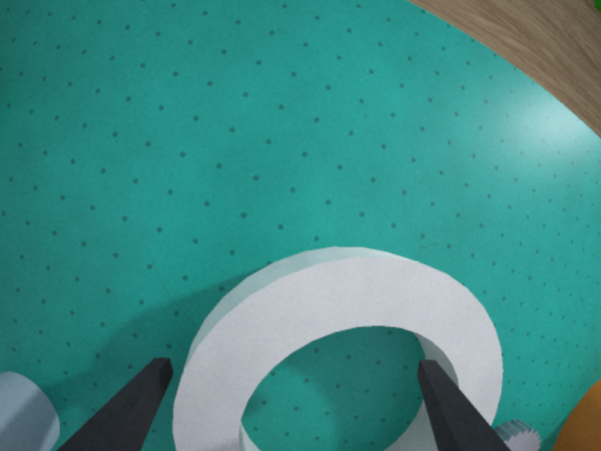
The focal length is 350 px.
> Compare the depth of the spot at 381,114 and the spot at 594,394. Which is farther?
The spot at 594,394.
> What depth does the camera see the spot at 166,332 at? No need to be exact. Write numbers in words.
Four inches.
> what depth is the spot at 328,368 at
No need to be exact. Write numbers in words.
Five inches.
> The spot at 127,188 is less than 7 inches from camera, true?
Yes.
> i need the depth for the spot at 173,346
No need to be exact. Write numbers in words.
Four inches.
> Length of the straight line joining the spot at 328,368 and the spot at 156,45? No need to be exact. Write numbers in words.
Five inches.
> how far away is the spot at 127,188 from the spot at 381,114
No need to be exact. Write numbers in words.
Four inches.
